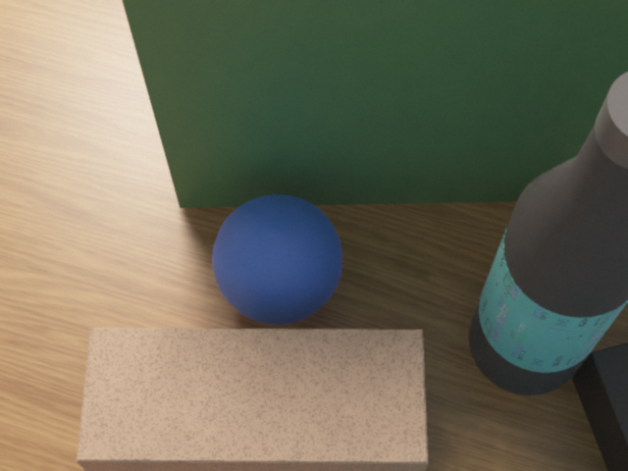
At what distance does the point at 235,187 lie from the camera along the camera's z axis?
1.828 feet

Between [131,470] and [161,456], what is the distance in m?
0.024

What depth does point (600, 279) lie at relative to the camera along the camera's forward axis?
39.8cm

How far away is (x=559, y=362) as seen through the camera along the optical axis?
482mm

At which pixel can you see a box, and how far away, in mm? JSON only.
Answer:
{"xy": [253, 400], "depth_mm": 463}

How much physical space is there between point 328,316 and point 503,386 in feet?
0.323

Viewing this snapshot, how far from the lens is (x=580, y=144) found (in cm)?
52.1

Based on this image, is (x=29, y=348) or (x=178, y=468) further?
(x=29, y=348)

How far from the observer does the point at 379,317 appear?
1.803 ft

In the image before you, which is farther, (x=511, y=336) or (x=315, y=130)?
(x=315, y=130)

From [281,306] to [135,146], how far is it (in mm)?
153

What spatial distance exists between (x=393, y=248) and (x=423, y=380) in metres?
0.116

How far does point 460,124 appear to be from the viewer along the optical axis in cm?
50.1

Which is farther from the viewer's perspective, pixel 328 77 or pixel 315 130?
pixel 315 130

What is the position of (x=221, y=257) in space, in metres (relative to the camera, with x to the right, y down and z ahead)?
(-0.046, 0.011, 0.508)

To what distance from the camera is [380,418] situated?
460 millimetres

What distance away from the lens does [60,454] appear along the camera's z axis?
0.519m

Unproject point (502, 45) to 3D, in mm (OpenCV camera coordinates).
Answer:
(81, -82, 443)
